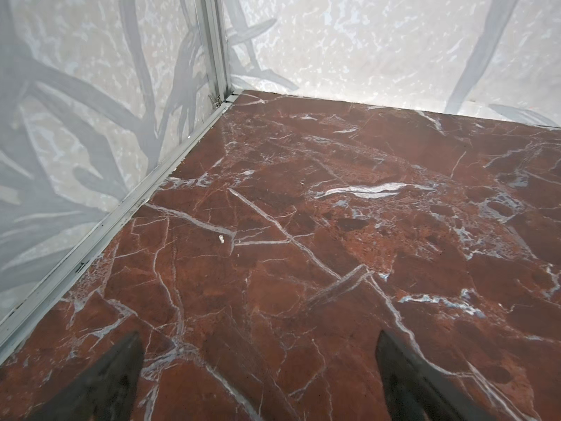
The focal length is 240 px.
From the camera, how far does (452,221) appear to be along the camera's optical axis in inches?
9.16

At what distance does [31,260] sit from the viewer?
0.706 feet

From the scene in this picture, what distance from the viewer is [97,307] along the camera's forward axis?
0.168 m

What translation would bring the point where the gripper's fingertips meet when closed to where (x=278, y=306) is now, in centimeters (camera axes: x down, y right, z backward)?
(1.6, 0.8, -8.2)

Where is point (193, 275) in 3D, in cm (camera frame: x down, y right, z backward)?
(5.0, -7.2, -18.8)

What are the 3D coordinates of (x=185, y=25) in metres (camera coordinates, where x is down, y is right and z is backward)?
(-0.264, -0.146, -0.347)

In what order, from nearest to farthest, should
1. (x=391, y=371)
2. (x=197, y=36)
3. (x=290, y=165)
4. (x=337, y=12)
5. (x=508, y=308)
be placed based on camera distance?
(x=391, y=371) → (x=508, y=308) → (x=290, y=165) → (x=337, y=12) → (x=197, y=36)

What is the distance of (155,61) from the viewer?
0.311 metres

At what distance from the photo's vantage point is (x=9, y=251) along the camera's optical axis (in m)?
0.197

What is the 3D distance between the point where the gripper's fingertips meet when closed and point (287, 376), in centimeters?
7.2

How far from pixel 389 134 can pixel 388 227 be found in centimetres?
15.3

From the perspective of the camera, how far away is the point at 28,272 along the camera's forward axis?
21.5cm

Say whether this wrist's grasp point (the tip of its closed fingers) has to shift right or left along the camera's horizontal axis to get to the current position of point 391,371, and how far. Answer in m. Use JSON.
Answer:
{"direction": "right", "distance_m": 0.048}

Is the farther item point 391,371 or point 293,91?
point 293,91

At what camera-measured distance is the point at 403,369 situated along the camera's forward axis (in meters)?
0.080

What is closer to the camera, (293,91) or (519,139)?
(519,139)

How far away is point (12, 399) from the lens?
0.131 m

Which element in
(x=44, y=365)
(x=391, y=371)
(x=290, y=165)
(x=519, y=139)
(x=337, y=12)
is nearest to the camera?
(x=391, y=371)

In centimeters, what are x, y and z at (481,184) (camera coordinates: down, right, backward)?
(-2.6, 20.8, -26.7)

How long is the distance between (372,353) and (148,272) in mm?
175

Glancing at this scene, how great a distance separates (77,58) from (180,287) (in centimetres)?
23.9

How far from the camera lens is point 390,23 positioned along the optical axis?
342 millimetres

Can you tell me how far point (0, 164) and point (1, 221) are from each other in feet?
0.158

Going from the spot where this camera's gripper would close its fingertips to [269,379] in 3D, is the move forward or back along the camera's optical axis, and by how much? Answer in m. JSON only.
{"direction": "forward", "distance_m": 0.053}

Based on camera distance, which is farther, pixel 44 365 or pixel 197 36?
pixel 197 36

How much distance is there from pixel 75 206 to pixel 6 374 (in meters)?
0.159

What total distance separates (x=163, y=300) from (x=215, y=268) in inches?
1.77
